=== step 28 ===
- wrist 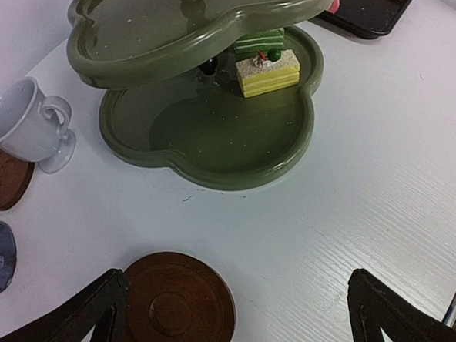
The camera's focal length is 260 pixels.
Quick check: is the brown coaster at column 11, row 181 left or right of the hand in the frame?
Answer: left
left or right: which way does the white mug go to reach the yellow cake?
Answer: right
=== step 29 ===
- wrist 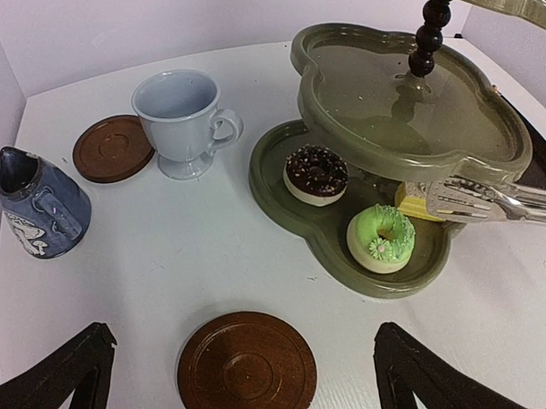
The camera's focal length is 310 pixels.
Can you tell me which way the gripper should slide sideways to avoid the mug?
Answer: right
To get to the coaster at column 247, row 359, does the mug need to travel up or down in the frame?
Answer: down
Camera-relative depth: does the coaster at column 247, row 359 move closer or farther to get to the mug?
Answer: farther
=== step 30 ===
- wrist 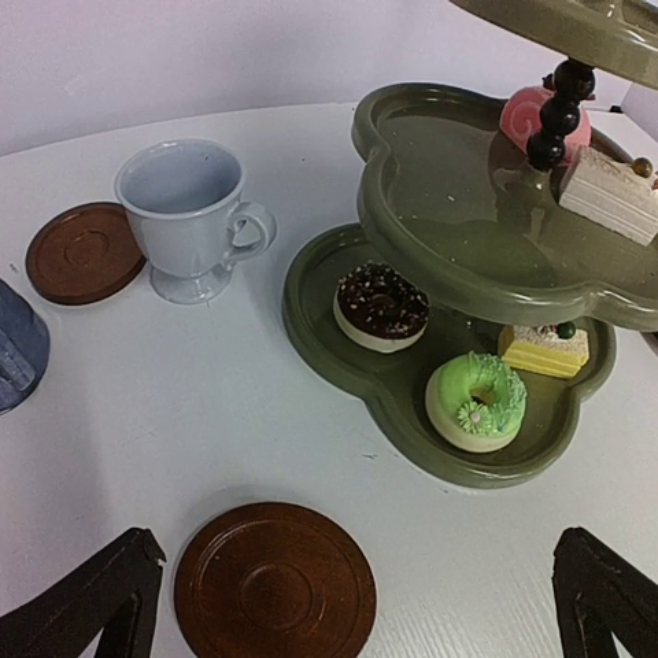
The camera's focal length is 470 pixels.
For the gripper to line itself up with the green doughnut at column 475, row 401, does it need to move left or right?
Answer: right
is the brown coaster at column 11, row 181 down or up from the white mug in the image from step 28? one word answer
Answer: down
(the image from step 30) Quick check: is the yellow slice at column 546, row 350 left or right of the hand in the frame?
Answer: right
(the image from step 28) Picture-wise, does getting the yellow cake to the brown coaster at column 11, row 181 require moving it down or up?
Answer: down
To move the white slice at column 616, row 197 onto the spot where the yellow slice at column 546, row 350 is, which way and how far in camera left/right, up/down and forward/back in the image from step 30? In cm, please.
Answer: 1 cm to the left, 9 cm down and 9 cm forward
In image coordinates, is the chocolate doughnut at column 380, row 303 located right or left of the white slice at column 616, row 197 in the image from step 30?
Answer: left
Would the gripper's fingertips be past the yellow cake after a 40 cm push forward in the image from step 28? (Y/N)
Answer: Y
